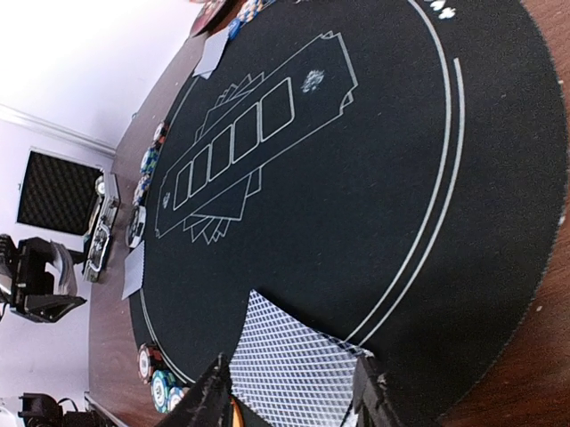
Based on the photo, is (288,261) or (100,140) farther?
(100,140)

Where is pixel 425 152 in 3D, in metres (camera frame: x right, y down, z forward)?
(0.059, -0.026, 0.121)

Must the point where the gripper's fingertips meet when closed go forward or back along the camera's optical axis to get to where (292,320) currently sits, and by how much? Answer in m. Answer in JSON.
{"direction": "forward", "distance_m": 0.053}

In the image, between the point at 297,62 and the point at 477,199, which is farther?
the point at 297,62

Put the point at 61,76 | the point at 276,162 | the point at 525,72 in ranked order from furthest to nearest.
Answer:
the point at 61,76 > the point at 276,162 > the point at 525,72

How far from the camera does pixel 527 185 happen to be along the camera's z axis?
85mm

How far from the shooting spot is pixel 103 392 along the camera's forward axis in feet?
1.32

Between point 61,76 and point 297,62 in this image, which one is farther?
point 61,76

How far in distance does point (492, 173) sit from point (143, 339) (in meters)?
0.34

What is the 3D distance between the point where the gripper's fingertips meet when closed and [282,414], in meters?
0.06

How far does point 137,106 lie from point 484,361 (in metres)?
0.89

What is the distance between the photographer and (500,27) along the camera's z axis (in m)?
0.10

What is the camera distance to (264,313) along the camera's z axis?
6.37 inches

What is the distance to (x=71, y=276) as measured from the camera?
0.30 metres

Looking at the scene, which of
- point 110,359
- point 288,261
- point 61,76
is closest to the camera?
point 288,261

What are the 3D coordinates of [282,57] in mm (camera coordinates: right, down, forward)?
(-6, -128, 229)

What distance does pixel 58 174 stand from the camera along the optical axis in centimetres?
60.0

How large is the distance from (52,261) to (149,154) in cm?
20.4

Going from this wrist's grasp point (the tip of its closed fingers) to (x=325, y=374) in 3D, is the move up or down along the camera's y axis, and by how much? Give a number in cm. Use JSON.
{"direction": "down", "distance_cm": 1.9}

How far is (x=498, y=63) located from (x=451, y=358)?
124 mm

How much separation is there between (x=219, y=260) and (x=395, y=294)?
0.14 m

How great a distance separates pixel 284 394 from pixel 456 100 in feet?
0.53

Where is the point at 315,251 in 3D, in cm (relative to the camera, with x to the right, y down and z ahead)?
(1.3, 2.0, 15.1)

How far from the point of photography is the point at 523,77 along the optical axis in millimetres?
91

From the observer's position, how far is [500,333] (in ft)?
0.26

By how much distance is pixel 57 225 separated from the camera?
0.64 metres

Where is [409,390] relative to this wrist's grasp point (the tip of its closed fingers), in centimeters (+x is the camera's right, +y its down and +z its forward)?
(4.5, 1.5, 0.4)
